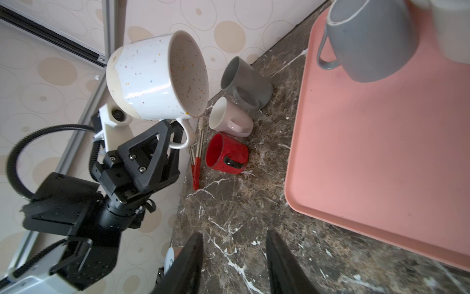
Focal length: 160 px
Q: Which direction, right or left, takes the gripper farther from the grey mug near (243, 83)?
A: left
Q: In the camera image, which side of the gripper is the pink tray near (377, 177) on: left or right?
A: right
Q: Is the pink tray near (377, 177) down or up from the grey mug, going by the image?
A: down
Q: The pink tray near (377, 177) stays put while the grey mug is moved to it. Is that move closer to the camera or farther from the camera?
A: closer
